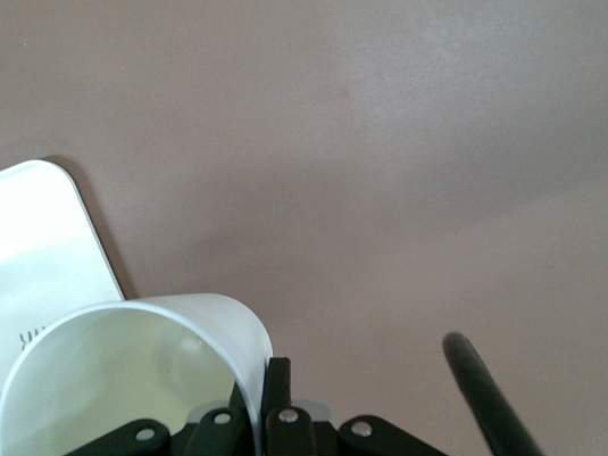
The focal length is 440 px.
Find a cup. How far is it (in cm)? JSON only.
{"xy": [115, 363], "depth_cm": 18.6}
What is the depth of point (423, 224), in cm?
38.6
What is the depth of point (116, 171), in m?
0.393
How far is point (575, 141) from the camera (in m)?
0.365
